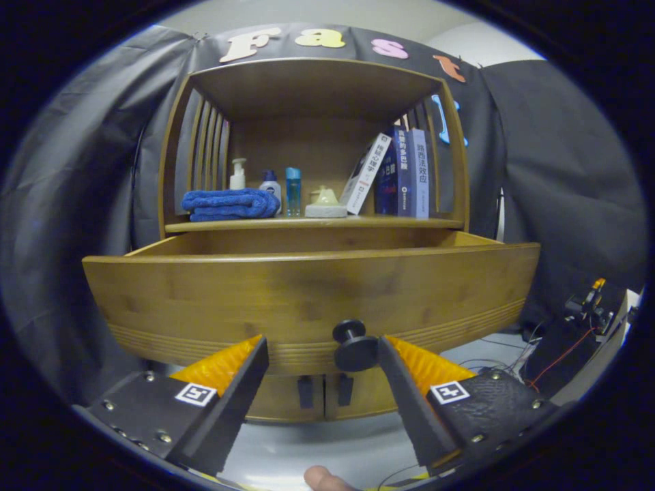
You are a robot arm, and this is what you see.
From where the picture was taken, point (267, 180) is about 58 centimetres away.
Of point (312, 149) and point (138, 277), the one in front from the camera's view is point (138, 277).
Between point (426, 167) and point (395, 120), the nearer to the camera turns out to be point (426, 167).
The z-distance from the camera to point (288, 135) is 62 centimetres.
